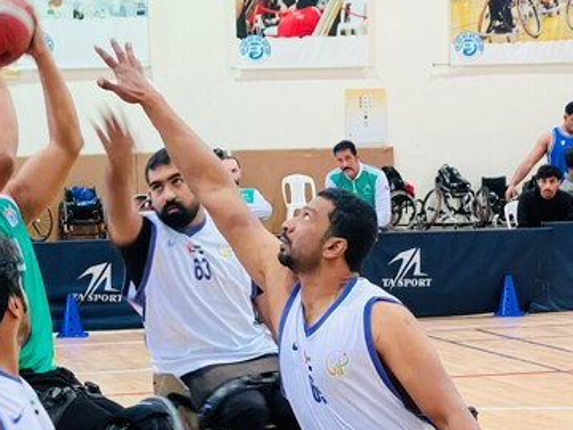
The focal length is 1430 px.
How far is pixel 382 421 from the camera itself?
3776 mm

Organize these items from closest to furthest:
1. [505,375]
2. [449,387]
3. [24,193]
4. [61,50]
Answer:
[449,387]
[24,193]
[505,375]
[61,50]

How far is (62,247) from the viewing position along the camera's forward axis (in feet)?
38.8

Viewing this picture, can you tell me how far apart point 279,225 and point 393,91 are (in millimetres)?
2643

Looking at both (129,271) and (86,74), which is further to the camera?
(86,74)

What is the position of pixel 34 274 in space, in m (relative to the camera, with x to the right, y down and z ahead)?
(-0.76, 0.18, 4.25)

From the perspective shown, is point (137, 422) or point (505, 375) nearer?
point (137, 422)

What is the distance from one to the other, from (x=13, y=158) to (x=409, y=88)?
1762 centimetres

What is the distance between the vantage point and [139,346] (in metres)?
11.5

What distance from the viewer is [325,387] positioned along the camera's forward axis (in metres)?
3.78

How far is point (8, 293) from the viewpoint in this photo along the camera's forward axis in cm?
286

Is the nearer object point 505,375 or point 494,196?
point 505,375

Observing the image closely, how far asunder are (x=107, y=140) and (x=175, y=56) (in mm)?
16104

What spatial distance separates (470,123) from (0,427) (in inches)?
746

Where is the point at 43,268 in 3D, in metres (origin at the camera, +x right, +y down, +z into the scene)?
(-2.02, 0.44, 11.79)

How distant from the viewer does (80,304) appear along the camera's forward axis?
1206 cm

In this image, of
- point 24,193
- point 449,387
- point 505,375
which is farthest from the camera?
point 505,375

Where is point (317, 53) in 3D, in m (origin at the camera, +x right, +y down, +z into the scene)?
(0.45, -2.33, 20.72)

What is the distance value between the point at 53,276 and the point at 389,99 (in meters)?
10.0

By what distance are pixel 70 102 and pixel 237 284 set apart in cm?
125

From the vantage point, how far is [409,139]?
21133 mm

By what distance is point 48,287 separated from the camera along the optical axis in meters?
11.9

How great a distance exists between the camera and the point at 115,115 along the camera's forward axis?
4415 millimetres
